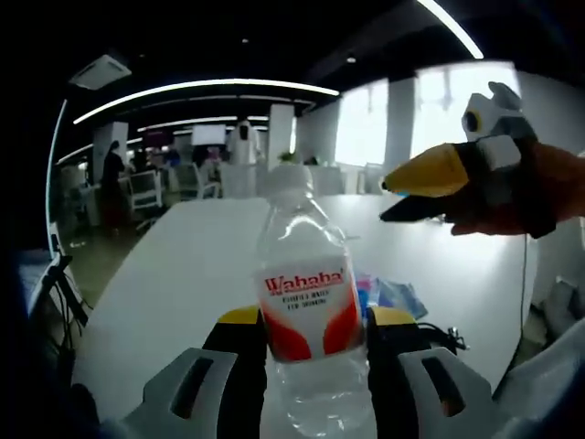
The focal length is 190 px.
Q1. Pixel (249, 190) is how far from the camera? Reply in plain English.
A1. Maybe 1.60 m.

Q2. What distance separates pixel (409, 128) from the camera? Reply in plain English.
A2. Maybe 2.49 m.

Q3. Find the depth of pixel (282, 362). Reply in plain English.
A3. Roughly 0.08 m from the viewpoint.

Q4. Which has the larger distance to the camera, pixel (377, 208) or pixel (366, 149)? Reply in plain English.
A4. That's pixel (366, 149).

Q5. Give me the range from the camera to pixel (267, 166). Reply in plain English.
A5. 1.67 m.

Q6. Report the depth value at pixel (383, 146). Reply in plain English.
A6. About 3.11 m.

